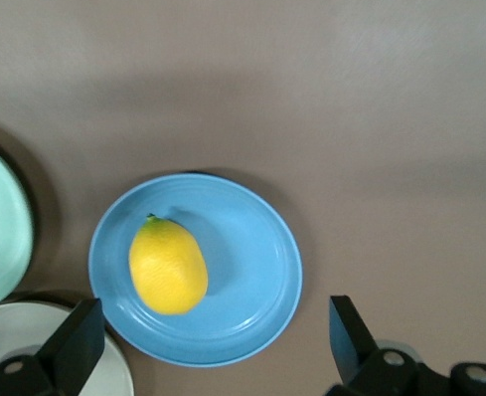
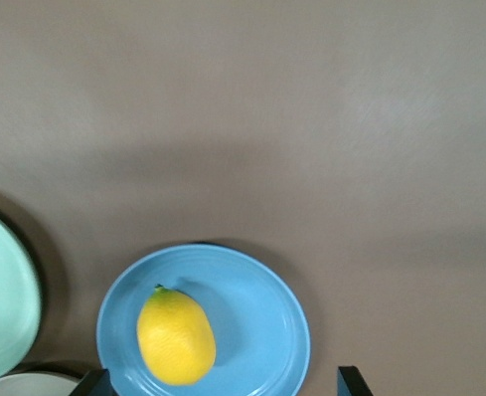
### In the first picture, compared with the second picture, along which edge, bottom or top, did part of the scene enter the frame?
Bottom

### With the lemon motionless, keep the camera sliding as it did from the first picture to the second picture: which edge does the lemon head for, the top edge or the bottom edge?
The bottom edge

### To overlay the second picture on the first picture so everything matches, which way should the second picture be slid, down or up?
Up

